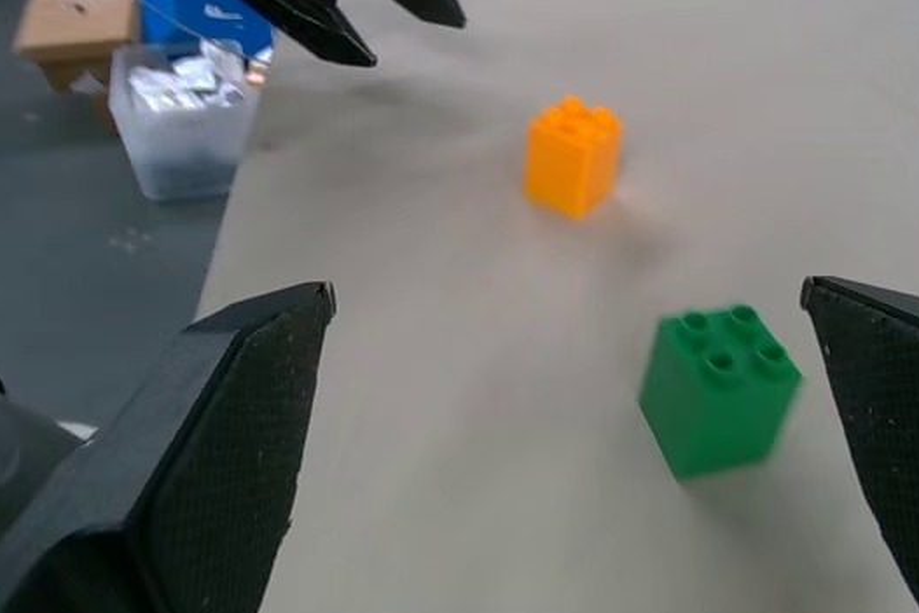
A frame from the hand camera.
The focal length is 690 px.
the orange-yellow cube at pixel (575,138) physical width (cm):
4.2
closer one (the orange-yellow cube at pixel (575,138), the green cube at pixel (722,379)):
green cube
